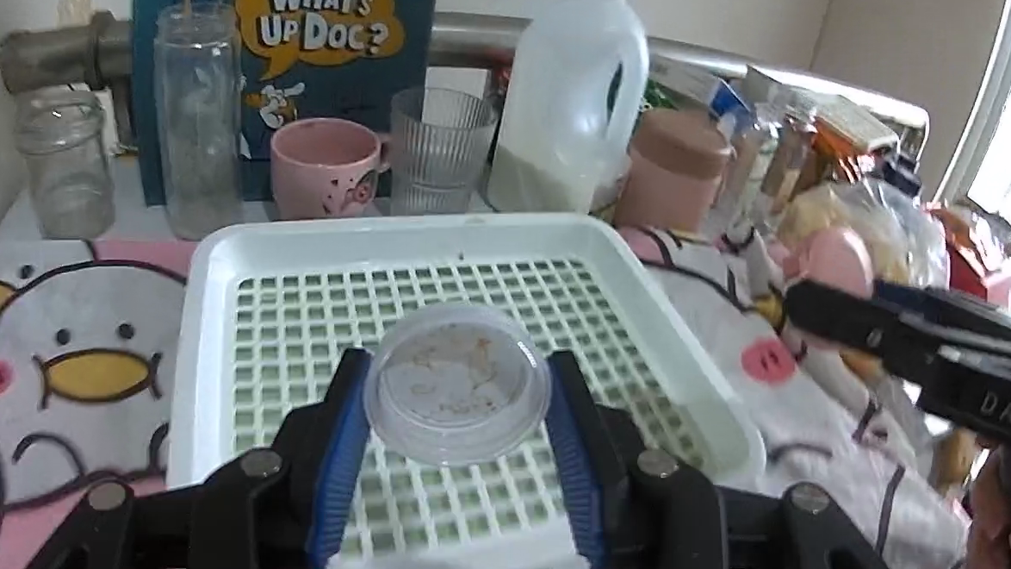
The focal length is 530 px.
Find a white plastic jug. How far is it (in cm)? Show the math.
Location: (576, 99)
Edges: (512, 77), (640, 103)
Size in pixels = √((640 - 512)² + (103 - 77)²) = 131 px
Real size ≈ 11.0 cm
Distance from the camera = focal length × real size / size in pixels = 530 × 11.0 / 131 = 44.5 cm
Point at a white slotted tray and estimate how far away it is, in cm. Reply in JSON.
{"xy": [632, 290], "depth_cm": 37.6}
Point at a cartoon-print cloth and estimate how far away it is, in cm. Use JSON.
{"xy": [61, 377], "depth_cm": 24.3}
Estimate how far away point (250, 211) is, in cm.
43.8
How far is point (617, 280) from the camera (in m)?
0.39
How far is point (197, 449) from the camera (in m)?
0.21
